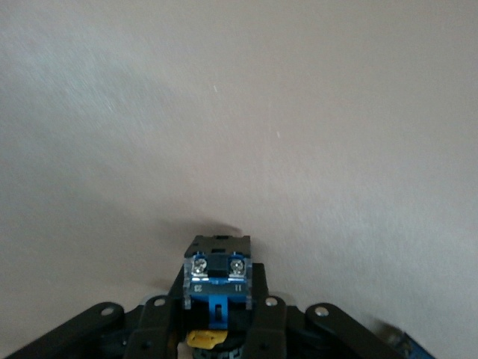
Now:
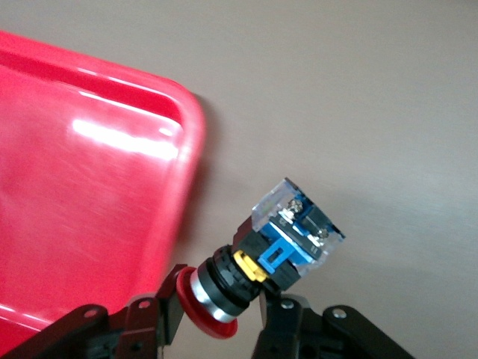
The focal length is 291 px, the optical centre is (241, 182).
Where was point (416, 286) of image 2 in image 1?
[253, 179]
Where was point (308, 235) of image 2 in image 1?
moved
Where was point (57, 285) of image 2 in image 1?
out of view
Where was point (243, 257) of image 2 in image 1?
moved
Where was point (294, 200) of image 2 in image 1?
moved
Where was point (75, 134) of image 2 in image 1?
out of view
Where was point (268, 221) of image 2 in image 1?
moved
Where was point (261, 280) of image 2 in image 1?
moved
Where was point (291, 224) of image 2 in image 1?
moved
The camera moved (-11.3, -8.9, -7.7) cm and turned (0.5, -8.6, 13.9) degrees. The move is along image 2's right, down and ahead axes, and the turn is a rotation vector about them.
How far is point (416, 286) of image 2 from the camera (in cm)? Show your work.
Match in image 1: (253, 179)
Lens distortion: small
Corrected for the turn = (253, 179) rotated by (-0.5, 8.6, -13.9) degrees = (296, 173)
Disparity in x = 296 - 416 = -120 px
Pixels from centre = 296 - 241 = 55 px
Depth = (focal length * move right - pixels from centre * move ahead) / disparity = (291 * (-11.3) - 55 * (-7.7)) / (-120) = (-3288.3 - (-423.5)) / (-120) = -2864.8 / (-120) = 23.9 cm
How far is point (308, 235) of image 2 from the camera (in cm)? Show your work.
Match in image 1: it moved, so can't triangulate
Estimated depth ≈ 11.1 cm
